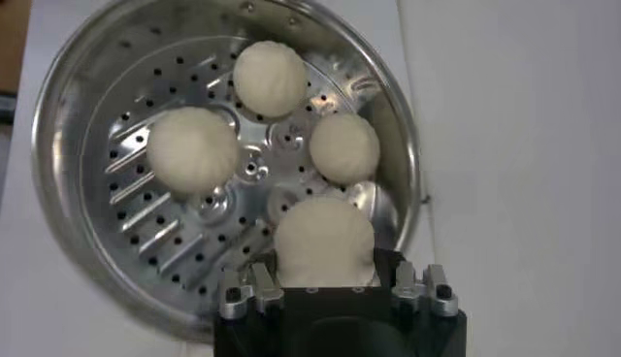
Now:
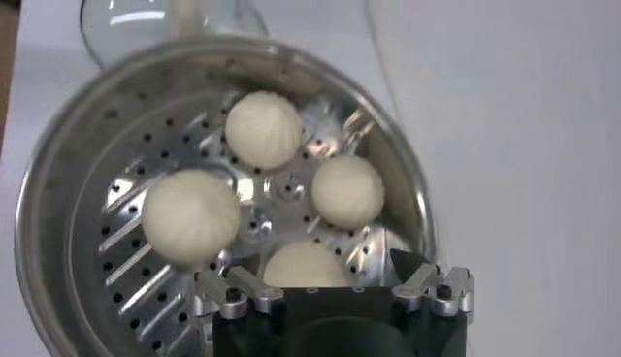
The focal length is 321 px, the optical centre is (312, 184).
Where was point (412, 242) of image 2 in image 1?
[401, 204]
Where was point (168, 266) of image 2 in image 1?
[168, 194]
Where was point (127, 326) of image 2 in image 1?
[128, 241]
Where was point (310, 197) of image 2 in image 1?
[308, 149]
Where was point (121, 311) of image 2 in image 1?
[124, 228]
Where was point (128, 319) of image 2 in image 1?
[130, 236]
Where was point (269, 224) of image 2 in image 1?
[266, 169]
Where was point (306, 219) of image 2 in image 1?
[301, 169]
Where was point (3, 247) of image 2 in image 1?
[20, 164]
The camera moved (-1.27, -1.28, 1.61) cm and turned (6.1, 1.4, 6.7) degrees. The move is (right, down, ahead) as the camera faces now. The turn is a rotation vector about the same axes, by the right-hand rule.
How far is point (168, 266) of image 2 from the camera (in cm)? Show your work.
Match in image 1: (168, 194)
Lens distortion: small
Corrected for the turn = (168, 194) rotated by (-6.1, -1.4, -6.7) degrees = (161, 246)
Disparity in y = 246 - 266 = -20 px
Pixels from centre = 246 - 184 = 62 px
Depth = (focal length * move down - pixels from centre * move ahead) / disparity = (321 * (-1.28) - 62 * 1.61) / (-20) = (-410.88 - 99.82) / (-20) = -510.7 / (-20) = 25.5 cm
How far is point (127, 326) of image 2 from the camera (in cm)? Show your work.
Match in image 1: (128, 241)
Lens distortion: small
Corrected for the turn = (128, 241) rotated by (-6.1, -1.4, -6.7) degrees = (122, 301)
Disparity in y = 301 - 326 = -25 px
Pixels from centre = 301 - 184 = 117 px
Depth = (focal length * move down - pixels from centre * move ahead) / disparity = (321 * (-1.28) - 117 * 1.61) / (-25) = (-410.88 - 188.37) / (-25) = -599.25 / (-25) = 24.0 cm
